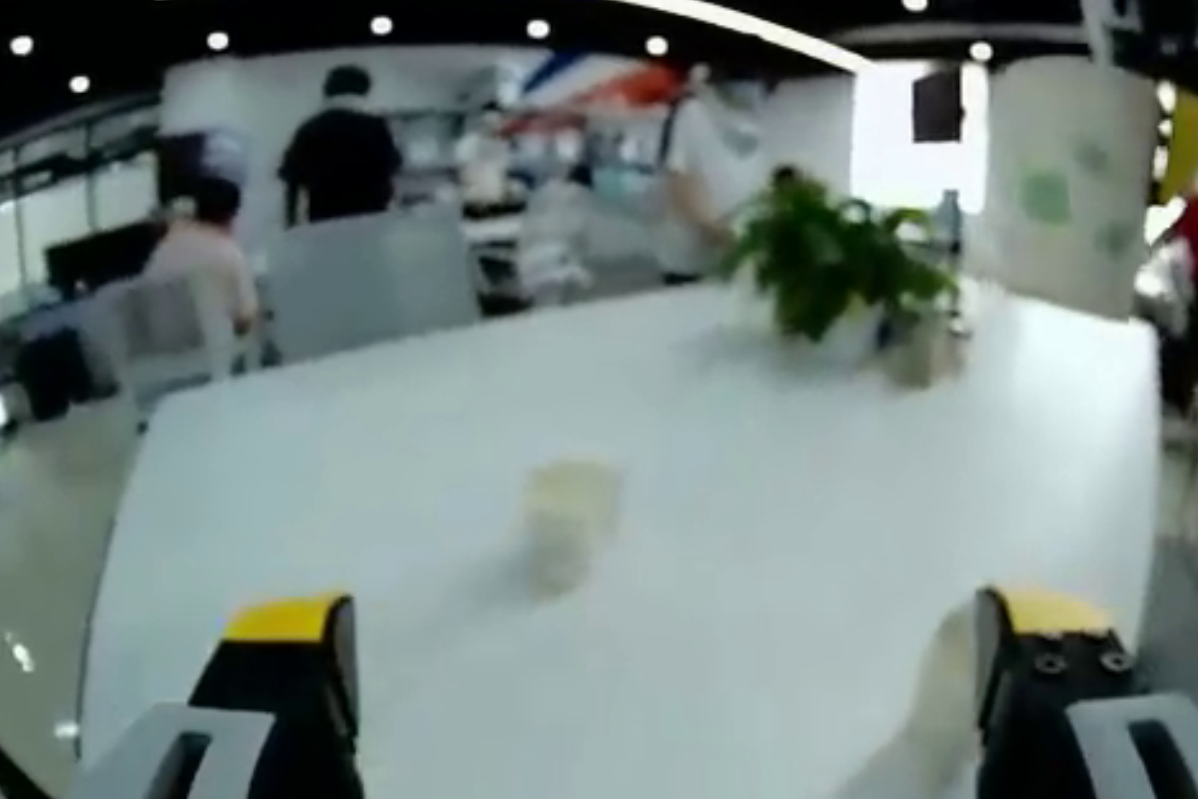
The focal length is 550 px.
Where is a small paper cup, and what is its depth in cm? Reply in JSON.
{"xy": [572, 518], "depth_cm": 37.4}
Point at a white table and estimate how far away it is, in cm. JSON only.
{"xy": [748, 428], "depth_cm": 67.4}
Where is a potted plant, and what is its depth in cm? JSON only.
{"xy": [828, 262], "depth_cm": 74.1}
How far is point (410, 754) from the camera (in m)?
0.24
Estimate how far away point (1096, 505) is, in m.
0.46
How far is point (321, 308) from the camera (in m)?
0.94
